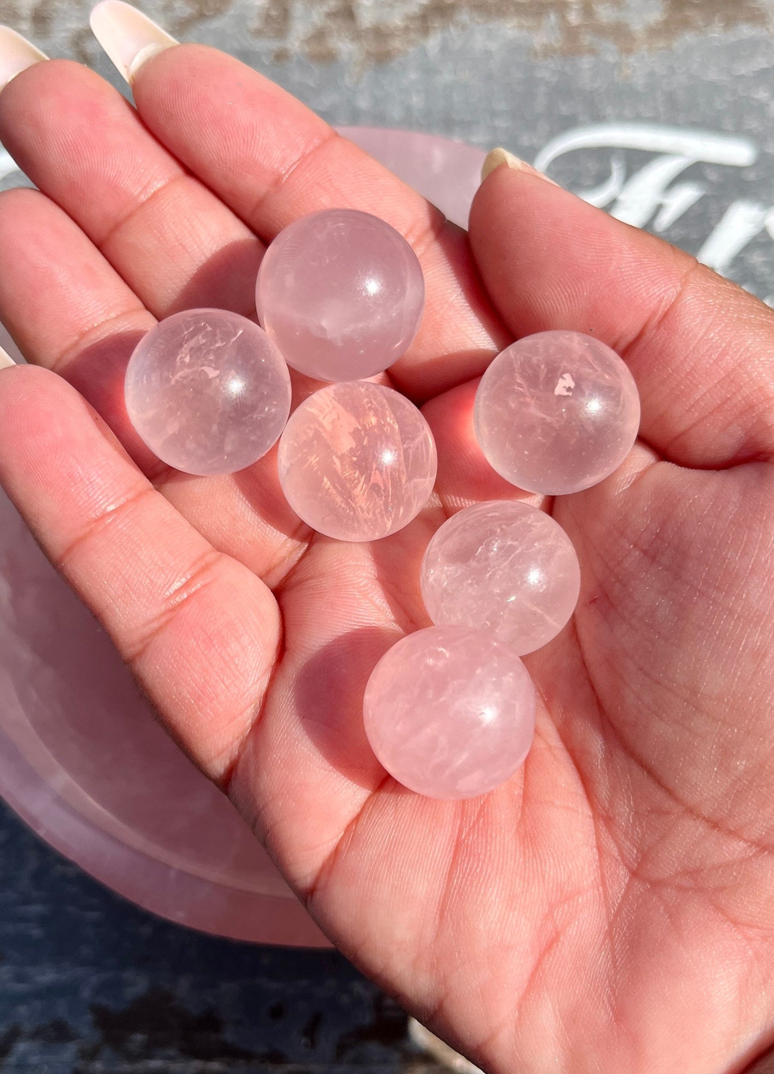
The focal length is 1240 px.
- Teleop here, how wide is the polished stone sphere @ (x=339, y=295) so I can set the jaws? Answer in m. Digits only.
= 0.021
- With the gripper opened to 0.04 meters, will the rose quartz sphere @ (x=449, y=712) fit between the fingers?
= Yes.
